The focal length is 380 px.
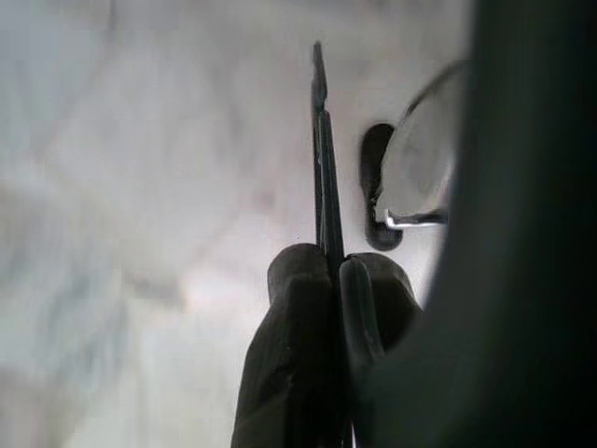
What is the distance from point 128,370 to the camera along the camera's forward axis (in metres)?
0.68

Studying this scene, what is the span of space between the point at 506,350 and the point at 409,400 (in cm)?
1.9

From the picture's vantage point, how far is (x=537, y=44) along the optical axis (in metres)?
0.10

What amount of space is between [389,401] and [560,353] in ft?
0.09

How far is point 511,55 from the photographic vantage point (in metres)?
0.10

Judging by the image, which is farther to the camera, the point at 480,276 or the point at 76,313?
the point at 76,313

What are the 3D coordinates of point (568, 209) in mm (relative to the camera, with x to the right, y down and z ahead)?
(51, -3, 72)

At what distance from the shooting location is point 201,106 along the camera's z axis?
1.958 feet

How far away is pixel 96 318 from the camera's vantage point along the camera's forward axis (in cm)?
66.3

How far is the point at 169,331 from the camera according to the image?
2.161 ft

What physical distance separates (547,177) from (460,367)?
44mm

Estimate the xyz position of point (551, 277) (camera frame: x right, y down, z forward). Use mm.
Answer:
(45, 10, 68)

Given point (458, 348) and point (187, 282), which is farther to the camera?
point (187, 282)

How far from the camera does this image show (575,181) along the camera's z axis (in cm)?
7.4

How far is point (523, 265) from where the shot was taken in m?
0.07

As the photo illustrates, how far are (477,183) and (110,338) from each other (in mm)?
722

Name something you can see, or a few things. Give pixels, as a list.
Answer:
- thin black bar (320, 141)
